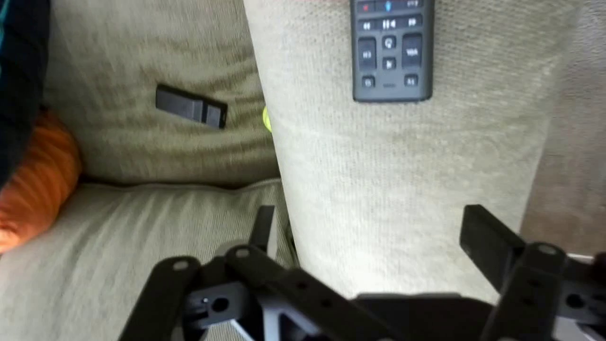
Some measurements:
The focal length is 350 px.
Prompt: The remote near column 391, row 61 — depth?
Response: Somewhere near 21.9 cm.

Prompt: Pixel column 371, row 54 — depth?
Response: Somewhere near 22.3 cm.

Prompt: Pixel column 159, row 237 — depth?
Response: Somewhere near 53.6 cm.

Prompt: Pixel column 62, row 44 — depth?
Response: Somewhere near 59.3 cm.

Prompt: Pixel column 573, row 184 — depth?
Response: Somewhere near 95.0 cm.

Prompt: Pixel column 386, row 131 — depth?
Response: Somewhere near 26.7 cm.

